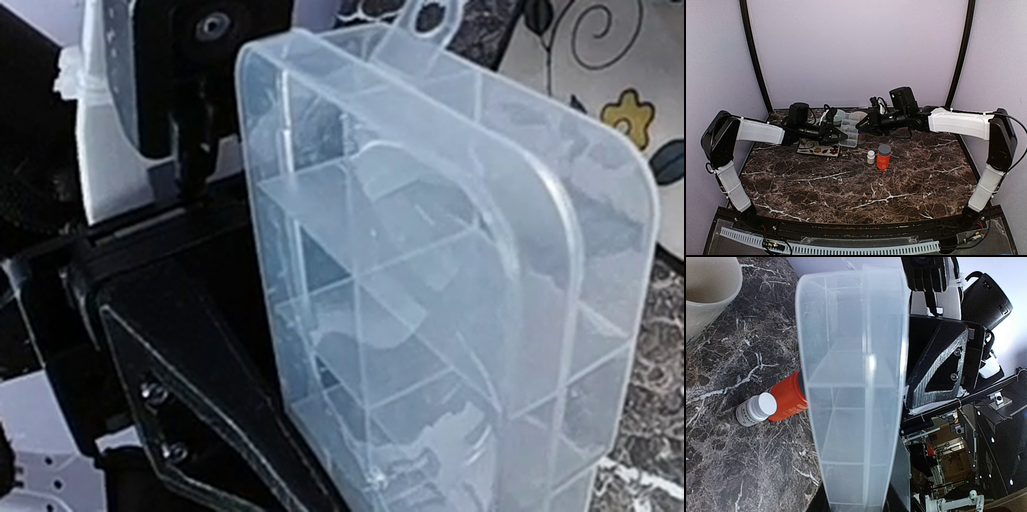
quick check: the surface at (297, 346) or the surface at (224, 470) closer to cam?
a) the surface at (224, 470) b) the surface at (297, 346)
b) the surface at (297, 346)
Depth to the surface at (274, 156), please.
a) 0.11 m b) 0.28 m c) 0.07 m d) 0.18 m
a) 0.11 m
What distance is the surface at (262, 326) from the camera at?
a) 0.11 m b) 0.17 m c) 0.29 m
b) 0.17 m
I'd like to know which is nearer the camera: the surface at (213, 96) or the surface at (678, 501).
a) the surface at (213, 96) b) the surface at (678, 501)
a) the surface at (213, 96)
